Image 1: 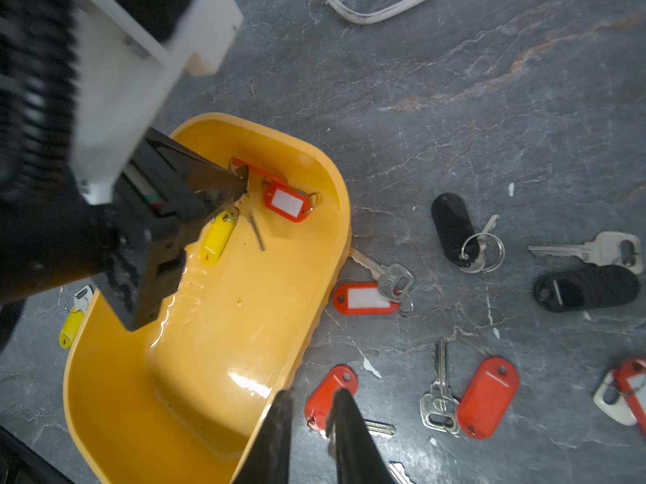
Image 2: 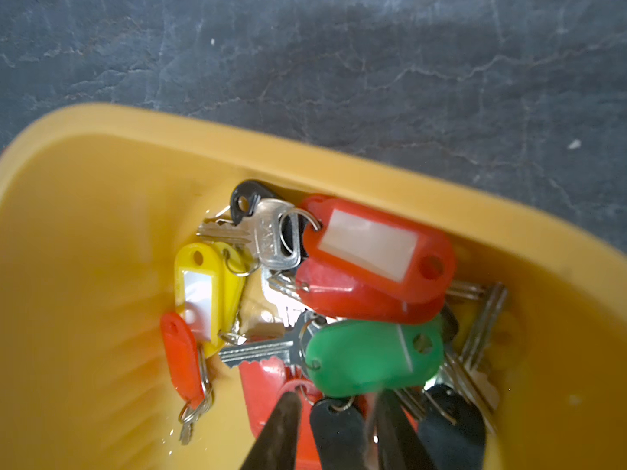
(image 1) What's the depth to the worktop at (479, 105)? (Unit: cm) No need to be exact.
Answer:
20 centimetres
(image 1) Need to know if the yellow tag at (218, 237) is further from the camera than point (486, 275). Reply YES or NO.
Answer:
YES
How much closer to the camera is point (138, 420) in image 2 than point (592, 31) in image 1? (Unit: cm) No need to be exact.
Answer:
4 centimetres
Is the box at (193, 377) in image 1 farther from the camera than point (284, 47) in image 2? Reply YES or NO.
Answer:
YES
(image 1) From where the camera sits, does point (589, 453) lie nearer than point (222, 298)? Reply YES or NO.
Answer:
YES
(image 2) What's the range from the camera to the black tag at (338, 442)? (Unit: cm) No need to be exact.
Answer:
11 centimetres
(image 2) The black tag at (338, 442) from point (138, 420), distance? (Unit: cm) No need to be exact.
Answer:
10 centimetres
